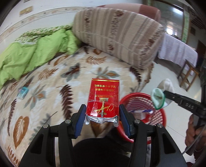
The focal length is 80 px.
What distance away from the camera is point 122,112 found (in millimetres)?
98

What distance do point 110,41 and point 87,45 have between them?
428 mm

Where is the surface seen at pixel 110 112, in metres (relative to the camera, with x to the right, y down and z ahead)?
(0.010, 0.038, 0.109)

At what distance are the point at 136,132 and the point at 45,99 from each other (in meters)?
0.364

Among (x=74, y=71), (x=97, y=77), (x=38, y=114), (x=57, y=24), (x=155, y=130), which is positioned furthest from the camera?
(x=57, y=24)

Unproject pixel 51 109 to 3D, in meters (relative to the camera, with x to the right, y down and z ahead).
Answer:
(-0.198, 0.093, 0.247)

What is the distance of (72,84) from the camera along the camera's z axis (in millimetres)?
349

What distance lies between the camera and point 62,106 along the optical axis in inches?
10.21

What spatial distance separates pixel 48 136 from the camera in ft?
0.158

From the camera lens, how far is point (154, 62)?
1.514 m

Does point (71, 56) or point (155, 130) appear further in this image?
point (71, 56)

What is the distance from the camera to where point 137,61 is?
402 mm

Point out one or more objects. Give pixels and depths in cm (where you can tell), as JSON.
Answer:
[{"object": "big striped rolled-up blanket", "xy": [115, 38], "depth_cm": 43.5}, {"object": "green quilt", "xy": [32, 56]}, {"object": "leaf-pattern blanket", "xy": [49, 89], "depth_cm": 32.2}, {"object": "red cigarette pack", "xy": [103, 99], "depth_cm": 12.2}]

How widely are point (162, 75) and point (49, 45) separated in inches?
67.66

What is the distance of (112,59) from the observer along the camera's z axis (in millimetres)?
533

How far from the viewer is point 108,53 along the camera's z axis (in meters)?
0.596

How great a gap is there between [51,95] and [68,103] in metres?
0.107

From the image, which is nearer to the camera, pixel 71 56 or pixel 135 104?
pixel 135 104
